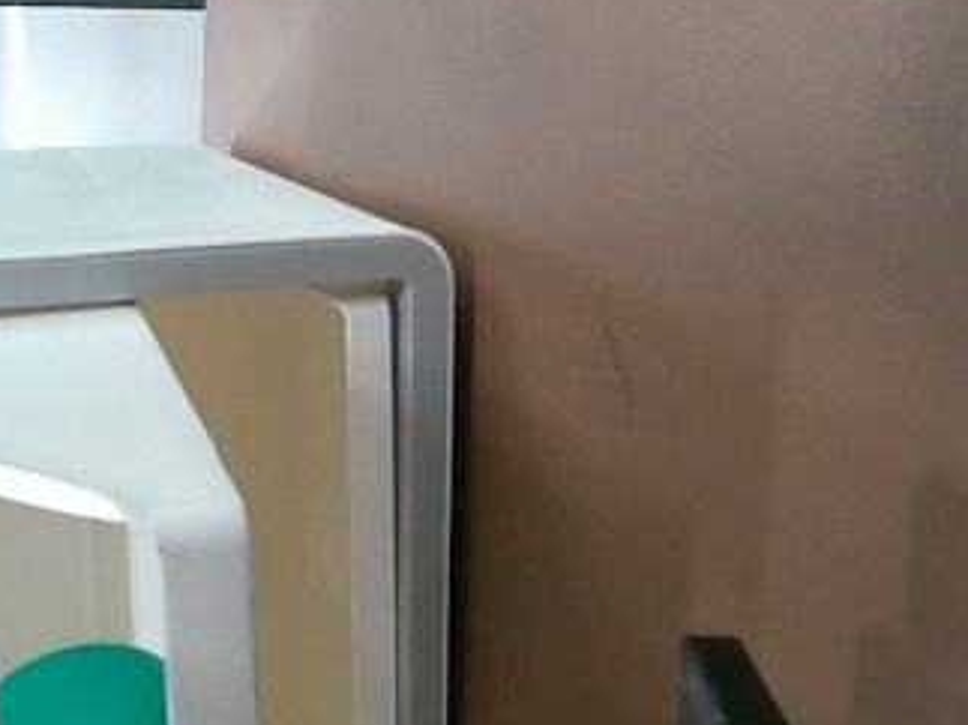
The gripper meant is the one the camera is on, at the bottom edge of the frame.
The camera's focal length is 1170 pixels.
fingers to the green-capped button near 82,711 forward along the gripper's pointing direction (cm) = 5.3
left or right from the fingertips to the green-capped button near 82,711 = left
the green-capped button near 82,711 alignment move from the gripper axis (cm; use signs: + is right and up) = (-5.2, -2.9)
